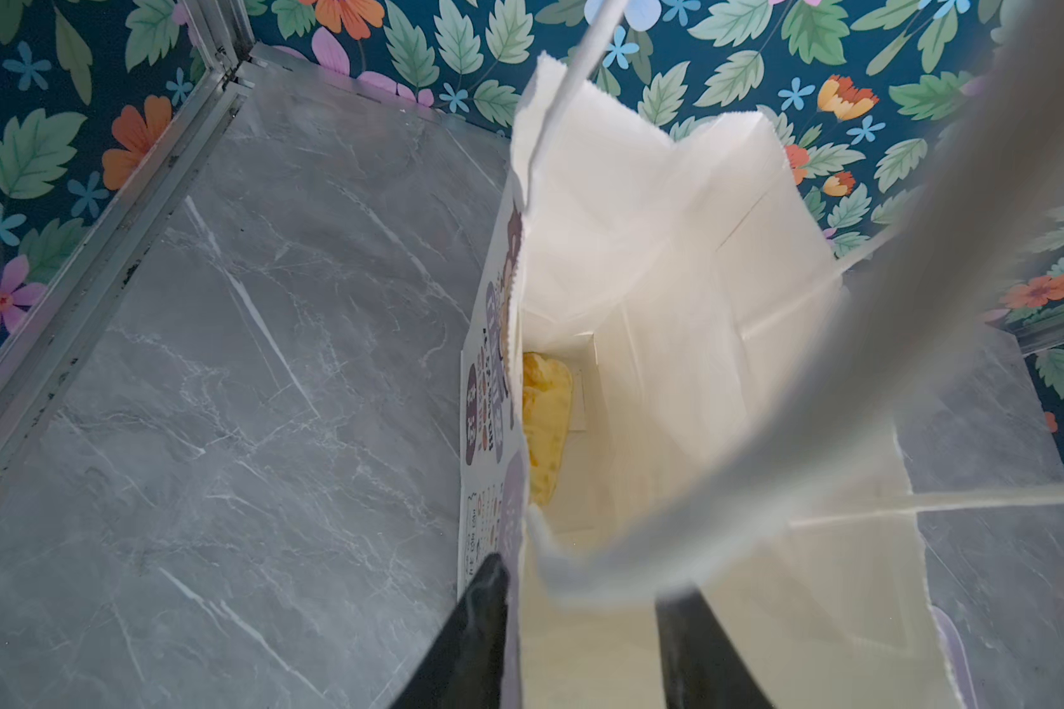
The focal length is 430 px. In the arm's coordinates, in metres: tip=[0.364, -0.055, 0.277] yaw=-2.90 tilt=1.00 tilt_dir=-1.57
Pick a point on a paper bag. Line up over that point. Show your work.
Paper bag: at (661, 262)
Spot straight below the gripper: (454, 577)
Gap right in the picture ≈ 0.065 m
Gap up in the picture ≈ 0.135 m
Picture right, in the arm's axes = (cos(yaw), sin(yaw)) = (cos(-2.90), sin(-2.90)) = (-0.971, -0.239)
Picture up, in the arm's axes = (-sin(yaw), cos(yaw)) = (0.239, -0.971)
Move = gap right * picture right + gap up * picture up = 0.065 * (-0.971, -0.239) + 0.135 * (0.239, -0.971) = (-0.031, -0.147) m
Target = tip + move = (0.364, -0.055) + (-0.031, -0.147) = (0.333, -0.202) m
Length of the move = sqrt((-0.031)^2 + (-0.147)^2) = 0.150 m
Lined up before the move (within 0.02 m)? 0.150 >= 0.02, so no
